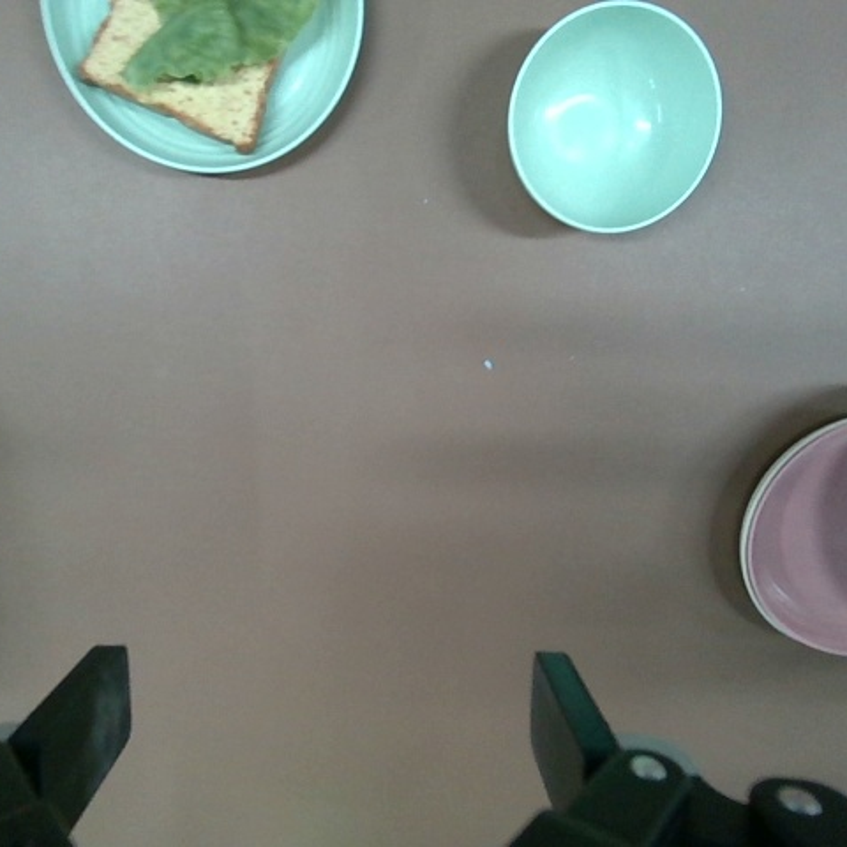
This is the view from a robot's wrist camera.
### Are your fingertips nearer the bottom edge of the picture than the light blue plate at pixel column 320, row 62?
yes

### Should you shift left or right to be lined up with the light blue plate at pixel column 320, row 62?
left

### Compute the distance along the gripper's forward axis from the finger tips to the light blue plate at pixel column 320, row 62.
31.0 cm

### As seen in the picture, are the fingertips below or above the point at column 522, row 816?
above

